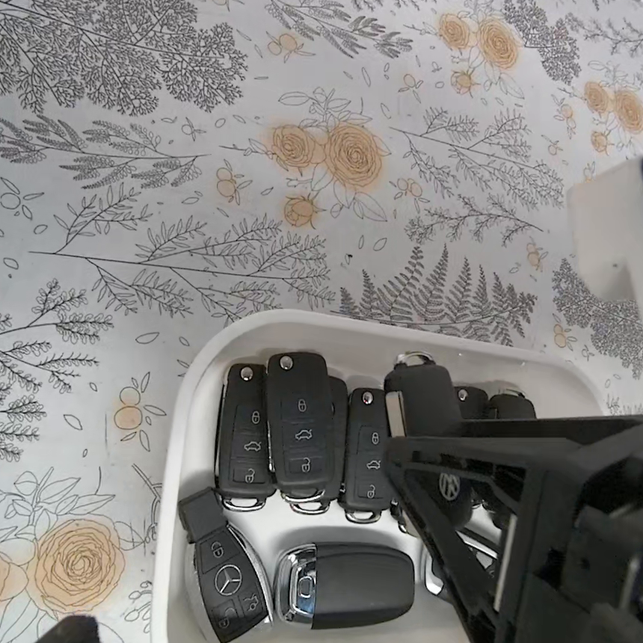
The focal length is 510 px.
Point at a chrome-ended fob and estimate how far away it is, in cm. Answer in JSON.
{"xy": [344, 582], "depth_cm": 26.6}
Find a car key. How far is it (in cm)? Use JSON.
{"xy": [244, 477], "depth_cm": 25.5}
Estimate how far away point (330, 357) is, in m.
0.275
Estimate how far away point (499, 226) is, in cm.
37.1
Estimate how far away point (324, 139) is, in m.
0.324
